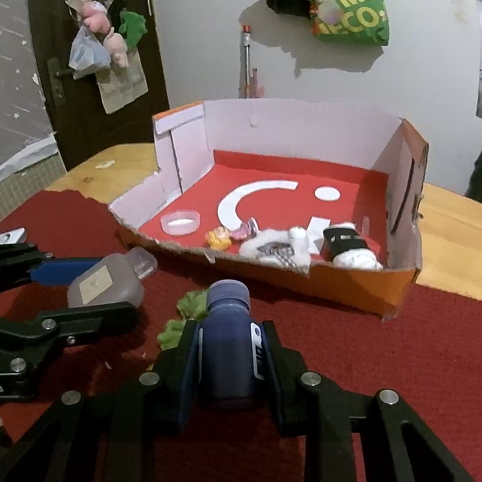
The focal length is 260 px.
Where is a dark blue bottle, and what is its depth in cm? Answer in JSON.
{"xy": [230, 338], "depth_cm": 10.0}
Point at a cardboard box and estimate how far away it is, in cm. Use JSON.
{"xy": [355, 143], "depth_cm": 27.8}
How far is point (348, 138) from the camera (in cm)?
27.9
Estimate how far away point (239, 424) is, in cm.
13.6
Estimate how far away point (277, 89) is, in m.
1.114
